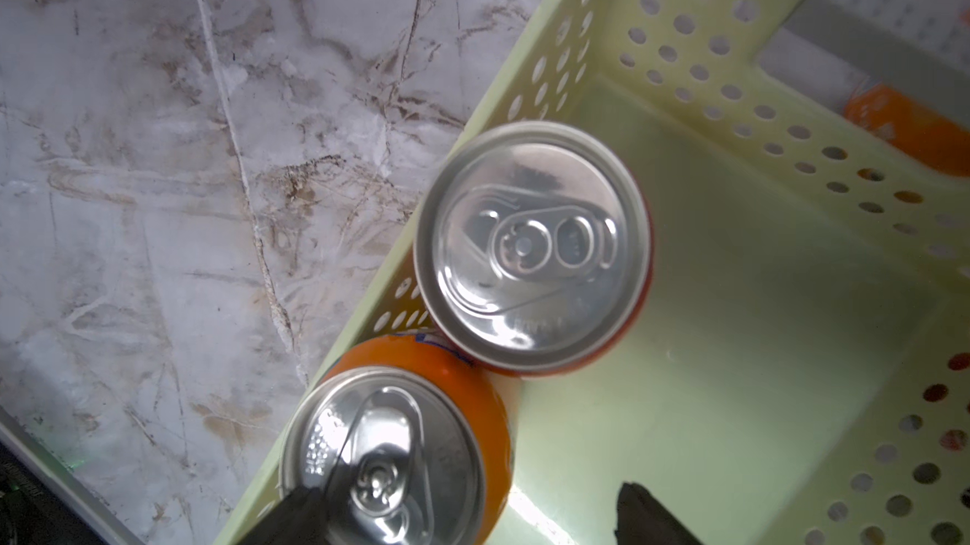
Ignoring sideways offset, the pale green basket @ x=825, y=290 is ahead of the fingertips along the gripper's axis by 0.096 m.
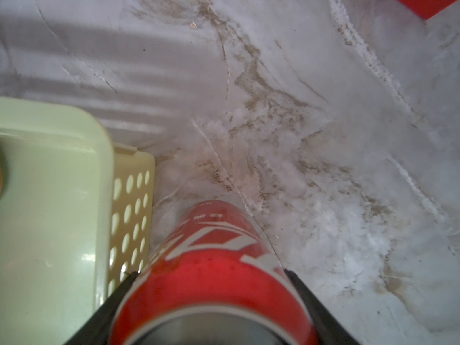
Ignoring sideways offset, the basket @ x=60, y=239 is ahead of the fingertips along the gripper's axis by 0.054 m.
